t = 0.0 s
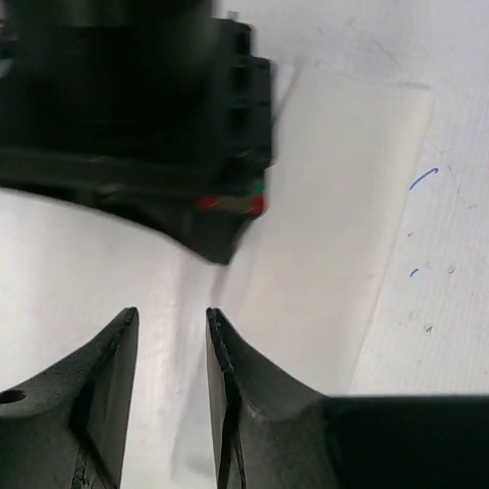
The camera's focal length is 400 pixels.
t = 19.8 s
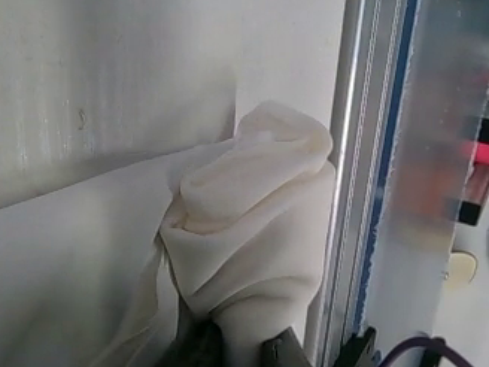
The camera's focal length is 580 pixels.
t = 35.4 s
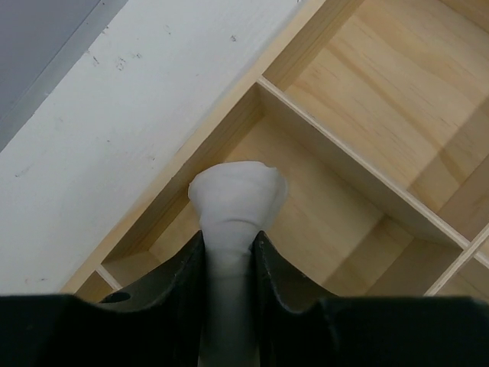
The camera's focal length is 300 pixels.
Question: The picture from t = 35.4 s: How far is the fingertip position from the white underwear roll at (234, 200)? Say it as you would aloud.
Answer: twenty millimetres

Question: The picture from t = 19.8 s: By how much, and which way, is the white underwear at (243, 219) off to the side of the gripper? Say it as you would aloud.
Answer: two millimetres to the right

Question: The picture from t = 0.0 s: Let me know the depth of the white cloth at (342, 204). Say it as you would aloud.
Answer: two hundred five millimetres

